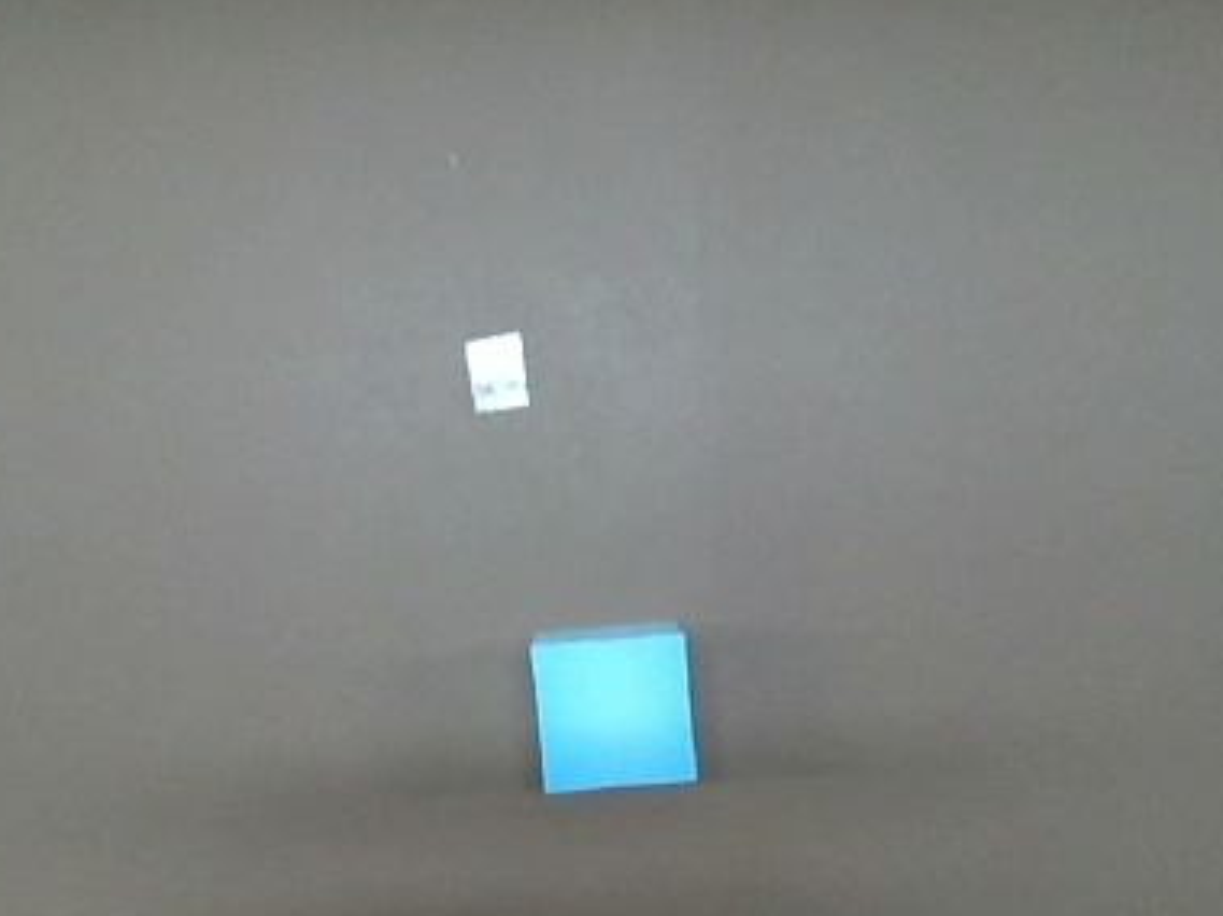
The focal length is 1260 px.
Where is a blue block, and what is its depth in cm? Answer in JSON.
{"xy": [611, 685], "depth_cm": 52.0}
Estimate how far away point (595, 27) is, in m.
0.510
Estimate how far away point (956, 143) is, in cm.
50.4
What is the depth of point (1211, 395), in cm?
50.8
